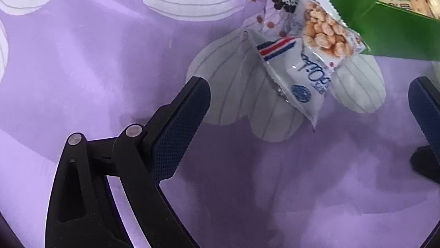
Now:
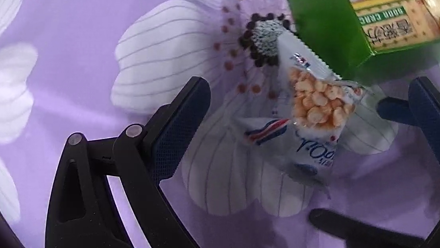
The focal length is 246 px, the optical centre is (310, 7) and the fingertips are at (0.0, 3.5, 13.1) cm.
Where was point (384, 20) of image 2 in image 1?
out of view
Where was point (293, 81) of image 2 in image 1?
[309, 10]
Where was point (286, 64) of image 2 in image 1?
out of view
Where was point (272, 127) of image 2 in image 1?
[282, 41]
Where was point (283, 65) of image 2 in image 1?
[302, 0]
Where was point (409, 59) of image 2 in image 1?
[407, 32]
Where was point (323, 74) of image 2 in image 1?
[333, 16]
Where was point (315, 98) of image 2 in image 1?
[323, 27]
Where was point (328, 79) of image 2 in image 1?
[336, 20]
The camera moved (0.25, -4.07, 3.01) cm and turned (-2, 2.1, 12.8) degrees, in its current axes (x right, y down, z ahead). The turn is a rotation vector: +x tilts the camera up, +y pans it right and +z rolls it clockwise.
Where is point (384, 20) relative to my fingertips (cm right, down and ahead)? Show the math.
In image 1: out of view, so can't triangulate
Depth by eye ≈ 19.2 cm
Right of the camera ≈ 6.0 cm
Down from the camera ≈ 1.0 cm
From the fingertips = (right, down, depth) − fingertips = (6.0, 1.0, 19.2) − (0.0, 3.5, 13.1) = (6.0, -2.5, 6.1) cm
Between the fingers? no
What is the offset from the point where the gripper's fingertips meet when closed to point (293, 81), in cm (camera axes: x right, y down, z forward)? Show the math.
In image 1: (309, 10)
Lens distortion: small
Without the rotation = (309, 10) rotated by (2, -2.1, -12.8) degrees = (300, 3)
Disparity in y = 3 − 81 = -78 px
Pixels from centre = 3 − 7 = -4 px
Depth = (focal length × move down − pixels from centre × move ahead) / disparity = (246 × (-4.07) − (-4) × 3.01) / (-78) = (-1001.22 − (-12.04)) / (-78) = -989.18 / (-78) = 12.7 cm
Right of the camera = (x − centre x) × depth / focal length = (293 − 310) × 12.7 / 246 = -0.9 cm
Down from the camera = (y − centre y) × depth / focal length = (81 − 7) × 12.7 / 246 = 3.8 cm
From the fingertips = (right, down, depth) − fingertips = (-0.9, 3.8, 12.7) − (0.0, 3.5, 13.1) = (-0.9, 0.3, -0.4) cm
Between the fingers? yes
